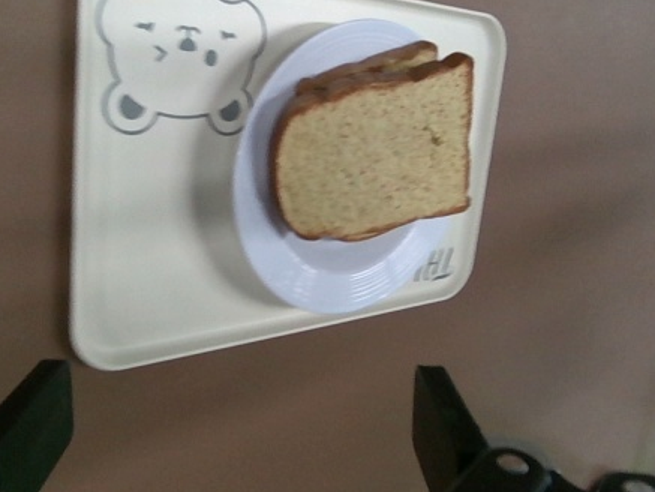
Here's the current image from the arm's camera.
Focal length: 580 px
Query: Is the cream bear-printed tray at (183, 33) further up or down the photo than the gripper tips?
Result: The cream bear-printed tray at (183, 33) is further up in the photo.
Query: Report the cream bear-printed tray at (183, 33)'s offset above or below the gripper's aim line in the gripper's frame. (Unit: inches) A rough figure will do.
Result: Move 5 inches up.
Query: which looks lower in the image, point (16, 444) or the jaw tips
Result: In the image, point (16, 444) appears lower than the jaw tips.
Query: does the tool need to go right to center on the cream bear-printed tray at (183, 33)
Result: no
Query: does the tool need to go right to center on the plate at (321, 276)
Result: yes
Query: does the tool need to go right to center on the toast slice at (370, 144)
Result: yes
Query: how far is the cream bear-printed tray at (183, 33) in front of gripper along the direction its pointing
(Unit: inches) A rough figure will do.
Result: Roughly 9 inches ahead of the tips.
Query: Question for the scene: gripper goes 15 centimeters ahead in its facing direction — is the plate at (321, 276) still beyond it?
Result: yes
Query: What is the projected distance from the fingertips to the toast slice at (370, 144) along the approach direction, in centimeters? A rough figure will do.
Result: 22 centimeters from the fingertips.
